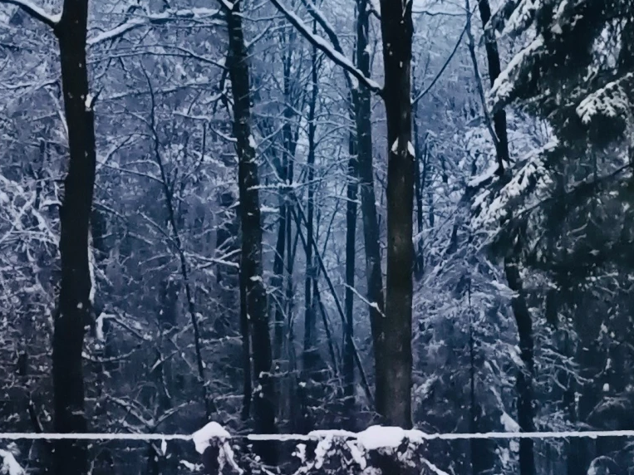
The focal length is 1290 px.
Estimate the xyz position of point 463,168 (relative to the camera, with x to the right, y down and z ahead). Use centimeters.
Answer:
(275, -130, 2399)

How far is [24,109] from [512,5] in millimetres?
7918

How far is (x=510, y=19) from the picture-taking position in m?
13.6

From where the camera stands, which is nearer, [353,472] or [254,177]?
[353,472]

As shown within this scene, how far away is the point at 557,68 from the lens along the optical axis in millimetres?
13127

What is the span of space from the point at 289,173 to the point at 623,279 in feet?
41.3

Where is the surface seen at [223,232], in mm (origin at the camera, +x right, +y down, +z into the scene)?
(-1808, -113, 25390)

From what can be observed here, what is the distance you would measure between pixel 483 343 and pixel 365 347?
6026 millimetres

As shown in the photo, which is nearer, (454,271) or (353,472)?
(353,472)

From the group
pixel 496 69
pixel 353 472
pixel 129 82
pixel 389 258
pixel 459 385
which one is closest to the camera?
pixel 353 472

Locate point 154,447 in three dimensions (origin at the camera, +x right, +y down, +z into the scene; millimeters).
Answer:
(-2451, 3180, 19892)

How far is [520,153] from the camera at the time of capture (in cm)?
2057

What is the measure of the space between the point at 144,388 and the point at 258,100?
5.96 metres

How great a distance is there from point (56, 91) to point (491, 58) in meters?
6.15

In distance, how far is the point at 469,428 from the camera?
25.1m

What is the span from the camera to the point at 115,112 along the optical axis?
22175 mm

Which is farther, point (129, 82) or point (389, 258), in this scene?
point (129, 82)

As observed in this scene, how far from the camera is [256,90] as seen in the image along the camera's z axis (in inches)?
957

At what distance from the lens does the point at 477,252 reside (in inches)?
882

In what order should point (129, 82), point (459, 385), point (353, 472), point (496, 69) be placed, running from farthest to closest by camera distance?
point (459, 385), point (129, 82), point (496, 69), point (353, 472)

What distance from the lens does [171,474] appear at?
899 inches

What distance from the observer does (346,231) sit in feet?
86.9

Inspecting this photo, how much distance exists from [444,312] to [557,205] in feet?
31.4
